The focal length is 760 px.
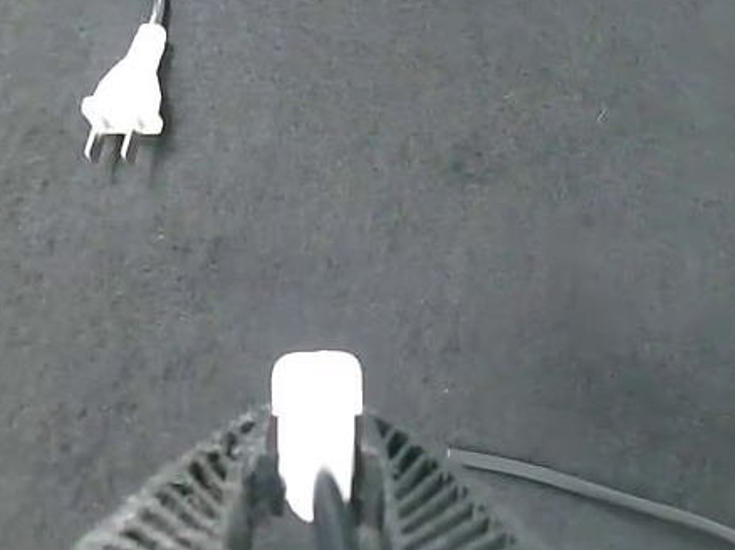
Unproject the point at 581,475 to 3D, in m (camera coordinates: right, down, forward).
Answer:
(0.063, 0.059, 0.224)

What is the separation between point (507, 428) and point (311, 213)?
0.290 ft

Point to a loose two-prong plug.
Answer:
(126, 101)

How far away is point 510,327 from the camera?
23.2 cm

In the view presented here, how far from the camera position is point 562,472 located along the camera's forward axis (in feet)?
0.733

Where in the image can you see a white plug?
[317, 403]

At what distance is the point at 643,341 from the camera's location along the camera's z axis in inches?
9.12

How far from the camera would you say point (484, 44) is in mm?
248

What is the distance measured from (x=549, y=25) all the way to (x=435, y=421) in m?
0.132

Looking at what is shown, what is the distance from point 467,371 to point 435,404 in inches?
0.55

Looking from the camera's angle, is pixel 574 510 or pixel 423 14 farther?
pixel 423 14

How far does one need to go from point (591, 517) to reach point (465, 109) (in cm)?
13.0

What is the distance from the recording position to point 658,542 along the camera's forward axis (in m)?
0.220

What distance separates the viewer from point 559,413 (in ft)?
0.745

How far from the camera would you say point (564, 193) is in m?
0.240

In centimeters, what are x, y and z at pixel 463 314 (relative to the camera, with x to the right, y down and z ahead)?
(2.9, 1.2, 23.2)

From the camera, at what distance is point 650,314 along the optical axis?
0.233 meters

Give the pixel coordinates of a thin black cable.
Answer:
(636, 503)
